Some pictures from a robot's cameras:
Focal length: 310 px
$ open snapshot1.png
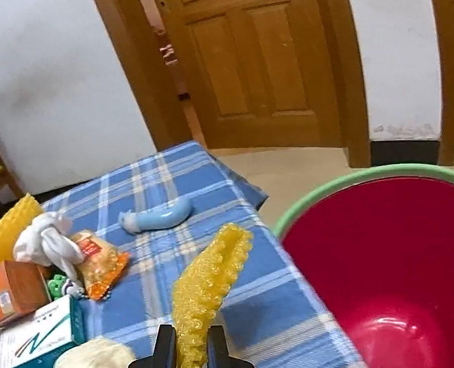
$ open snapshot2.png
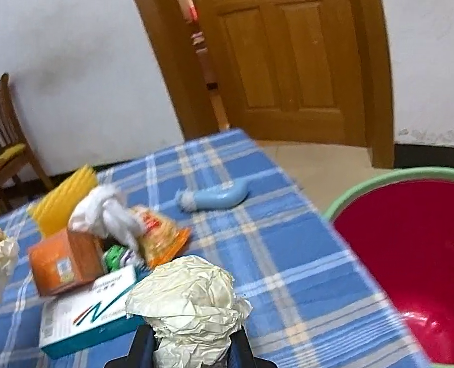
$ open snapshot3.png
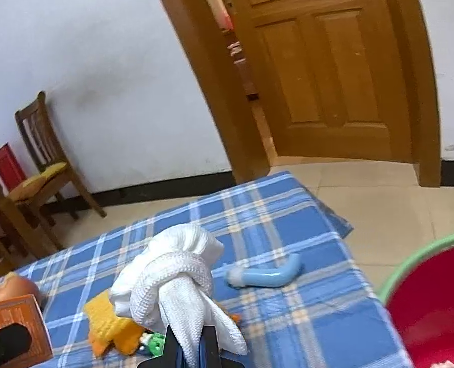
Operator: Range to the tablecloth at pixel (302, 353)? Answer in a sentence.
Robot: The tablecloth at pixel (302, 353) has a depth from the camera of 198 millimetres.
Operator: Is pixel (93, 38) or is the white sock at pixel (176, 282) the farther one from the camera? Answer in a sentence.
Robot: From the camera's viewpoint, the farther of pixel (93, 38) and the white sock at pixel (176, 282) is pixel (93, 38).
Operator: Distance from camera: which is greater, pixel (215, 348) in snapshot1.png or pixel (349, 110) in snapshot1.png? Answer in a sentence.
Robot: Between pixel (215, 348) in snapshot1.png and pixel (349, 110) in snapshot1.png, the more distant from the lens is pixel (349, 110) in snapshot1.png.
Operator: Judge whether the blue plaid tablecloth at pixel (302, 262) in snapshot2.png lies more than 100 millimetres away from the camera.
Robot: Yep.
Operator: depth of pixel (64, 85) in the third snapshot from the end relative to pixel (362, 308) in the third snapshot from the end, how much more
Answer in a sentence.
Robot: The depth gap between pixel (362, 308) in the third snapshot from the end and the farther pixel (64, 85) in the third snapshot from the end is 974 millimetres.
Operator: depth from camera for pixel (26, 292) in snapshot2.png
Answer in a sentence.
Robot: Seen from the camera, pixel (26, 292) in snapshot2.png lies at a depth of 257 millimetres.
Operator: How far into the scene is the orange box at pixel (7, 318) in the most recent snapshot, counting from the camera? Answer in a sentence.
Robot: The orange box at pixel (7, 318) in the most recent snapshot has a depth from the camera of 134 millimetres.
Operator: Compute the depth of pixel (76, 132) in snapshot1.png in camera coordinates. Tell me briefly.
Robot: The depth of pixel (76, 132) in snapshot1.png is 1521 millimetres.
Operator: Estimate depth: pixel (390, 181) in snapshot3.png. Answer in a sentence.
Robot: Measured from the camera, pixel (390, 181) in snapshot3.png is 1295 millimetres away.
